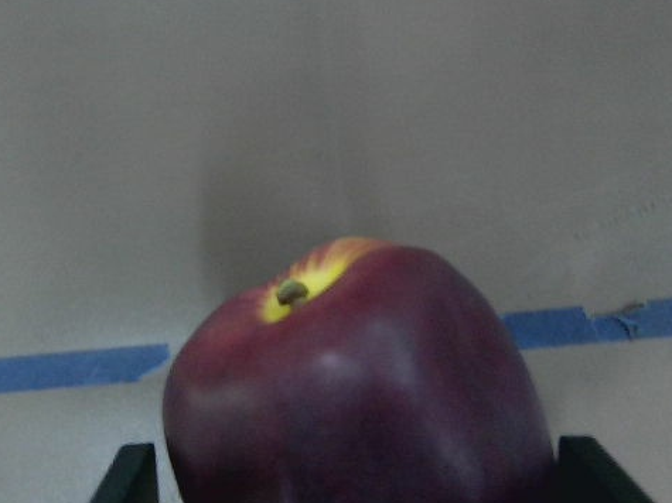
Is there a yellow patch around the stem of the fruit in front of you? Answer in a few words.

Yes, there is.

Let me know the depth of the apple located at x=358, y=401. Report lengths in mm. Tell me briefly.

124 millimetres from the camera.

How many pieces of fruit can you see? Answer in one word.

One

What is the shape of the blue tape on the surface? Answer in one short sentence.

It is in long, narrow, straight strips.

